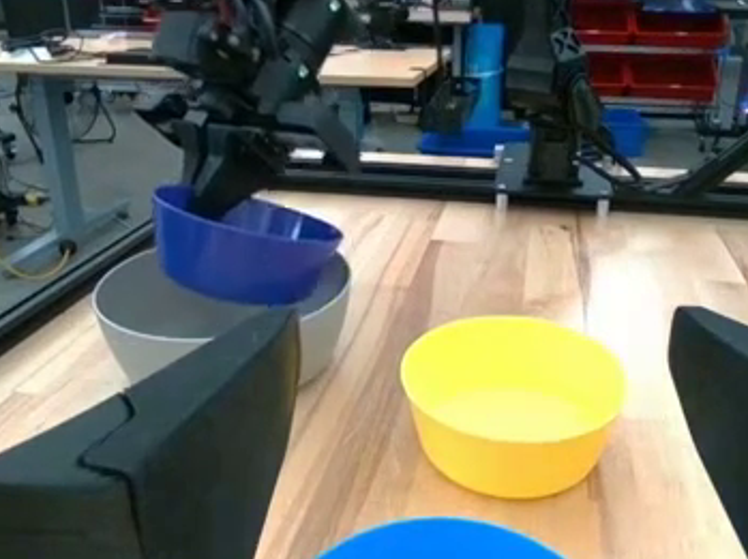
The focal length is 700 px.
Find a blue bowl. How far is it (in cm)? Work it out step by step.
Location: (247, 260)
Endpoints: (154, 234), (325, 265)
Size in the image = sqrt((325 - 154)**2 + (265 - 234)**2) = 174 px
True size ~ 10.0 cm
Depth = focal length * true size / size in the image = 700 * 10.0 / 174 = 40.2 cm
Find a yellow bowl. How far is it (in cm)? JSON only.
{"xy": [515, 386], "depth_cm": 41.7}
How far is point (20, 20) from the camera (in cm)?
413.1
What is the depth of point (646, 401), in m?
0.421
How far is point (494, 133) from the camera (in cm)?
231.7
